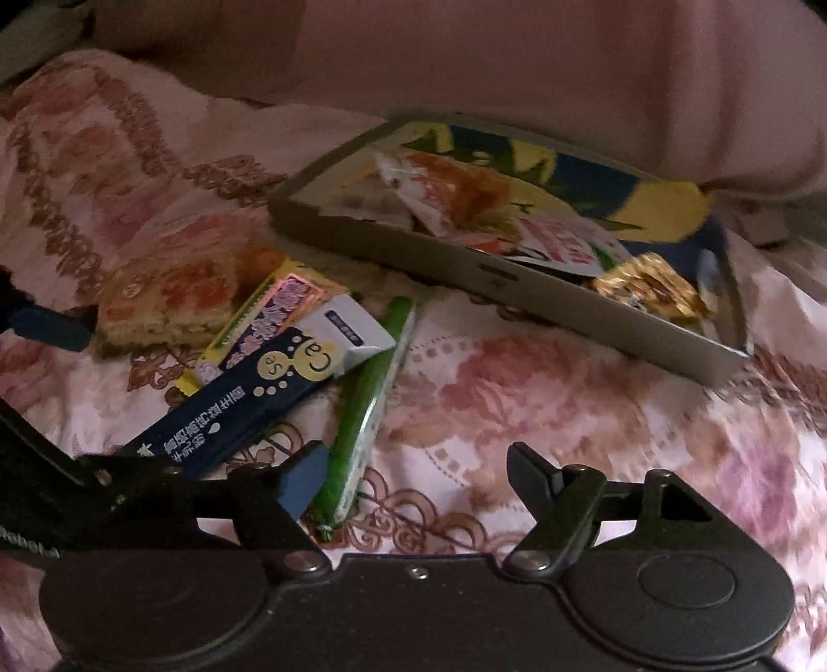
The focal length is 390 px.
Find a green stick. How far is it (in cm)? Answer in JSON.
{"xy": [372, 403], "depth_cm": 18.1}
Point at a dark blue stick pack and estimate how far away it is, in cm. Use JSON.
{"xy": [243, 409], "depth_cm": 16.9}
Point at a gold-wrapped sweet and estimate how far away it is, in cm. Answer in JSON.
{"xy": [651, 290], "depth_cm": 22.9}
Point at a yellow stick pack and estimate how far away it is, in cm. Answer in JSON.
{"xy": [269, 316], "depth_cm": 20.4}
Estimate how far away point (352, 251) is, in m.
0.263
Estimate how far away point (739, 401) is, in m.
0.194
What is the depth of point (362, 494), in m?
0.163
